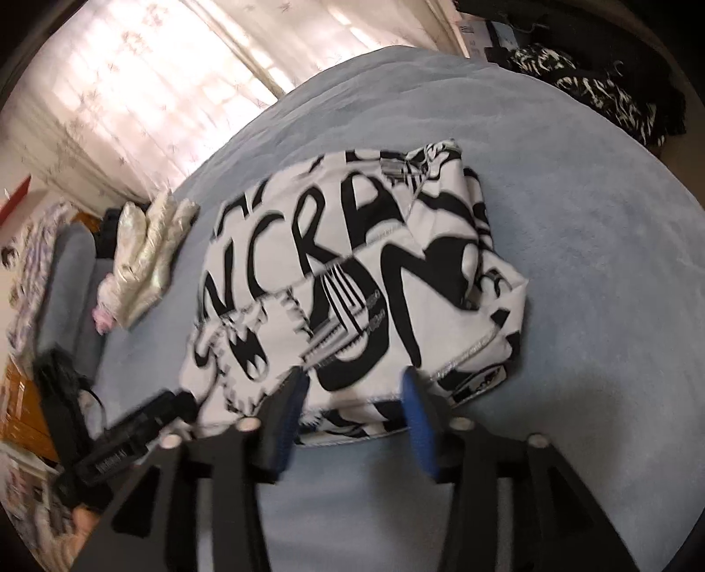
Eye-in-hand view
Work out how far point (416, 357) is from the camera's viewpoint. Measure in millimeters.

It's 143mm away.

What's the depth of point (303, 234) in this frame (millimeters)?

Around 214mm.

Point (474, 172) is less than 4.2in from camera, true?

nope

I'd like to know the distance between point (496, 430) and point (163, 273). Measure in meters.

Roughly 0.638m.

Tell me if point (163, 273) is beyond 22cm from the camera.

yep

